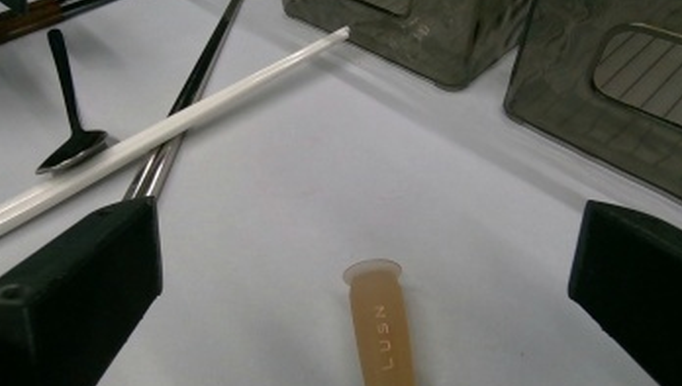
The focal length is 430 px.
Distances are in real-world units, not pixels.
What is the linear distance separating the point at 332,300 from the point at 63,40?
0.28 m

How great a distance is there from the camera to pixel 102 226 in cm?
7.2

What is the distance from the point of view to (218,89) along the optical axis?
24.7 cm

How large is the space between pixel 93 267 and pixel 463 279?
0.425 feet

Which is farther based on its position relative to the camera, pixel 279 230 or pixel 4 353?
pixel 279 230

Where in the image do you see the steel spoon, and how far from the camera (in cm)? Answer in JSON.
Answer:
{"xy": [73, 151], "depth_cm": 20.2}

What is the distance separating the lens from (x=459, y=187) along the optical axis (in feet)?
0.62

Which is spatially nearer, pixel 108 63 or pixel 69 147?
pixel 69 147

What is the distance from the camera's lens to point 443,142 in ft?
0.68

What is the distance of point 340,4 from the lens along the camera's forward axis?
24.9 cm

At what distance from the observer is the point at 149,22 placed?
306mm

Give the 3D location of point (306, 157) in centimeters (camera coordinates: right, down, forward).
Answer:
(-1.7, -1.7, 20.6)

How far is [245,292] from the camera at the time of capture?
0.16 meters

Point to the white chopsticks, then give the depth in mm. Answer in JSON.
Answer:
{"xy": [200, 114], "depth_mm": 223}

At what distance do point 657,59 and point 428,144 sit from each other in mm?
139

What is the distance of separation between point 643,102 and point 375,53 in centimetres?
14.0

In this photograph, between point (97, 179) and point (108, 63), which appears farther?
point (108, 63)

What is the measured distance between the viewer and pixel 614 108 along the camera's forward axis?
17.4cm

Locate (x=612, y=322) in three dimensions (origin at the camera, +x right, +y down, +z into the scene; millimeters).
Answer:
(52, 25, 85)
